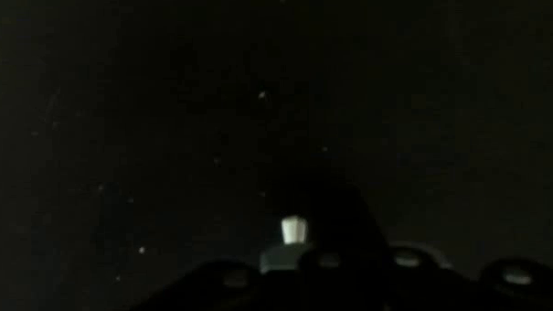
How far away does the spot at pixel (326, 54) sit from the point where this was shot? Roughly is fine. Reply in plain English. Approximately 172 mm.
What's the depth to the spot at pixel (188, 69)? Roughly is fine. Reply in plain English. Approximately 165 mm.
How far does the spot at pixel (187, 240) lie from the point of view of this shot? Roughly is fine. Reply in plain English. I'd estimate 172 mm.
